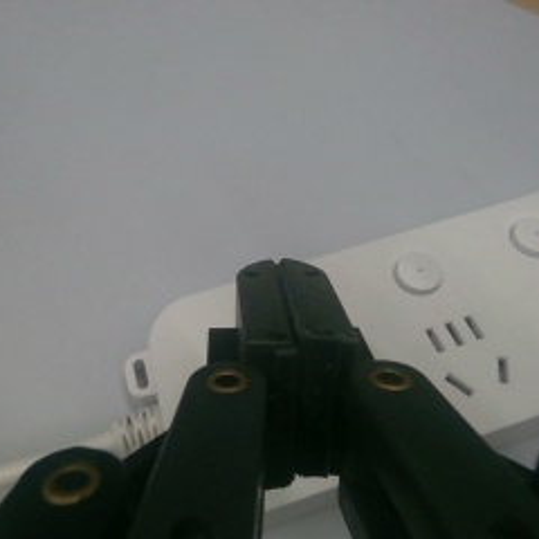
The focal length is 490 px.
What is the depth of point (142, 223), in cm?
21.5
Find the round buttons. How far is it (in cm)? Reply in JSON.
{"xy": [421, 272], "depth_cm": 15.4}
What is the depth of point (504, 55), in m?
0.26
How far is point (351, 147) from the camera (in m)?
0.23
